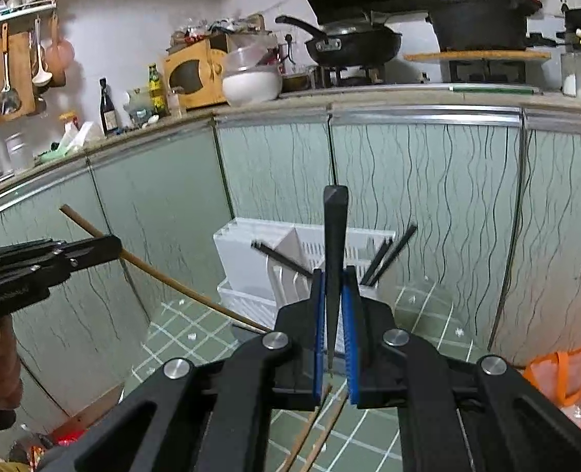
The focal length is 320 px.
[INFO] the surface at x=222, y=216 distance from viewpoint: 44 inches
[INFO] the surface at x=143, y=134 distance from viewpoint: 32 inches
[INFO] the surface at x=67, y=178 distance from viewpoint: 26 inches
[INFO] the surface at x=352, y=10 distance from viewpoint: 40 inches
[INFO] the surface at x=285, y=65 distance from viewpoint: 53 inches
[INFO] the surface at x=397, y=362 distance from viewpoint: 3 inches
